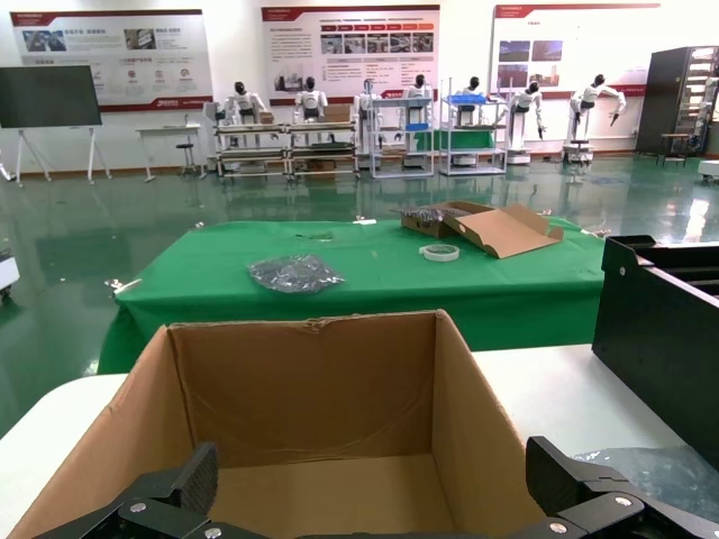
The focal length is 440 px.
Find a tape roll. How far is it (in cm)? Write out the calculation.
Pixel: (438, 253)
Opposite edges: (419, 252), (458, 252)
Apparent size = 458 − 419 = 39 px
Actual size ≈ 9.9 cm
Depth = focal length × actual size ÷ apparent size = 440 × 9.9 ÷ 39 = 111.7 cm
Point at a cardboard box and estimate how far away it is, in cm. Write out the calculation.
Pixel: (510, 230)
Opposite edges: (402, 225), (562, 234)
Apparent size = √((562 − 402)² + (234 − 225)²) = 160 px
Actual size ≈ 44.1 cm
Depth = focal length × actual size ÷ apparent size = 440 × 44.1 ÷ 160 = 121.3 cm
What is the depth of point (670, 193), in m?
4.979
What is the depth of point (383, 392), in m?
0.402
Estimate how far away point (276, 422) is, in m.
0.407
